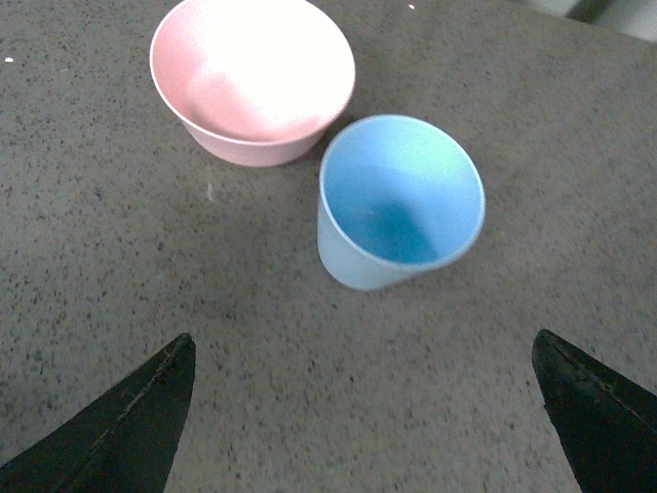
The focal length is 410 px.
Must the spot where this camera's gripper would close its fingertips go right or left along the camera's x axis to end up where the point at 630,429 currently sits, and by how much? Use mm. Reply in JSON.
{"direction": "right", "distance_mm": 45}

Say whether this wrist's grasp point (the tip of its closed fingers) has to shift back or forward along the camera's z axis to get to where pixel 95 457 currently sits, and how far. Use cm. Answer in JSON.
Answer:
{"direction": "back", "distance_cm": 3.8}

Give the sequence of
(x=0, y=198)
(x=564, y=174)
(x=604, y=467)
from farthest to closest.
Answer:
(x=564, y=174)
(x=0, y=198)
(x=604, y=467)

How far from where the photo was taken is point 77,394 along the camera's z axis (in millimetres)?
205

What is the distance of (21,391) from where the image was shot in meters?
0.20

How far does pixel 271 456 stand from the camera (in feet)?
0.69

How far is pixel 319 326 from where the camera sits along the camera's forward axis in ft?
0.78

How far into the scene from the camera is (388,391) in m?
0.23

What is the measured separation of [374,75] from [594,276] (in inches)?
8.53

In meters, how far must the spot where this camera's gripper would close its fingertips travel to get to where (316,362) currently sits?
0.14

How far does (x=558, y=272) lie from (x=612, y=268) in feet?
0.14

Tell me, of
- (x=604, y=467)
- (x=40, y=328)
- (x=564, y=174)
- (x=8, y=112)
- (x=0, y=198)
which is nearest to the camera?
(x=604, y=467)

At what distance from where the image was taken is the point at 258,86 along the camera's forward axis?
0.949 feet

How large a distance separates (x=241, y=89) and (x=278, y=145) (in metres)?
0.09

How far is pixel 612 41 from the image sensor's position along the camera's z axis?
377 millimetres

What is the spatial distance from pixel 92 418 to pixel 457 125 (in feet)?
0.99

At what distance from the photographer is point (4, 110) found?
25.5 centimetres

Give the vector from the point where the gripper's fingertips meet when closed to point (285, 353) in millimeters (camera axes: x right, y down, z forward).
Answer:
(-32, 35, 129)

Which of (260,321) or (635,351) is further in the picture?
(635,351)

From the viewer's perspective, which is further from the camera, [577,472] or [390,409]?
[390,409]

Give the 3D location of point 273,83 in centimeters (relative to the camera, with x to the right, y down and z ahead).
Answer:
(-3.9, -12.0, 29.1)

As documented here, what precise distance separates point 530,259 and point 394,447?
15.4cm

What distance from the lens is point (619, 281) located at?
0.929 ft

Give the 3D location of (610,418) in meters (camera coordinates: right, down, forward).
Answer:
(0.052, 0.031, 0.075)

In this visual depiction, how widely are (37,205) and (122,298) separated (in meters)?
0.08

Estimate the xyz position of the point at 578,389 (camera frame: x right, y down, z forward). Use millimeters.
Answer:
(51, 28, 83)

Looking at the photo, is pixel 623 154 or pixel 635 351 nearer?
pixel 635 351
